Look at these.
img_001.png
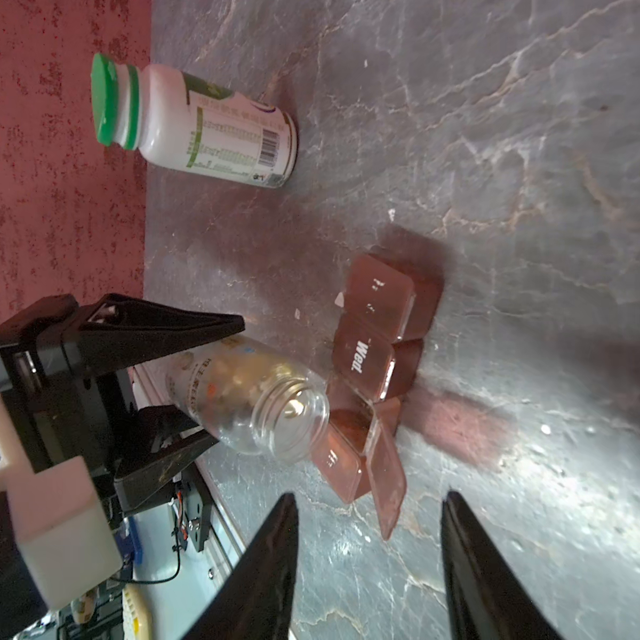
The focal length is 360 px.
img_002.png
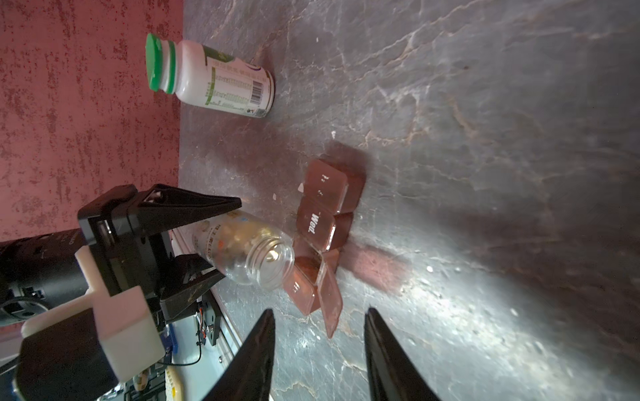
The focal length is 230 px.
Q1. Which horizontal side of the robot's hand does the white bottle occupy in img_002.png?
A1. left

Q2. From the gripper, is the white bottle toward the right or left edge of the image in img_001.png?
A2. left

